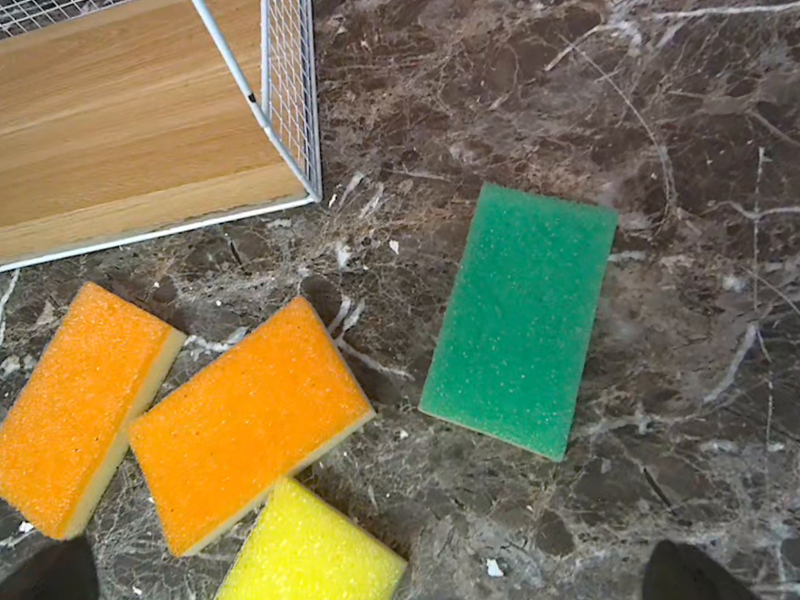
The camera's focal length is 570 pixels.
Which should a helper touch first if told to work through the objects from right to left in this photo, the green rectangular sponge at (515, 333) or the orange sponge at (273, 404)?
=> The green rectangular sponge.
Is it true or false that the orange sponge at (273, 404) lies on the side of the green rectangular sponge at (515, 333) opposite the left?
=> False.
